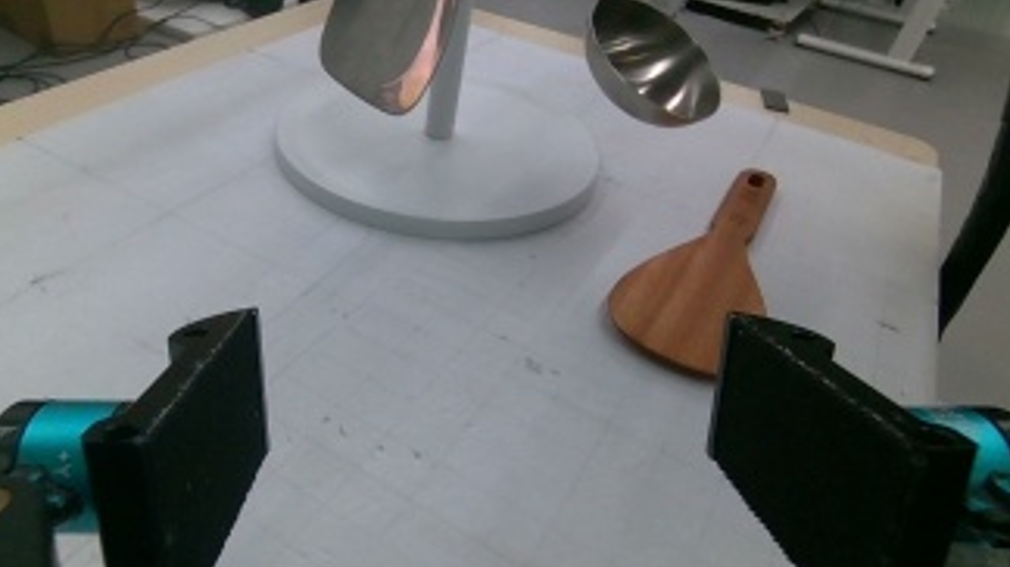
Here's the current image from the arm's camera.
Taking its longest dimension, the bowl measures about 6.9 cm.
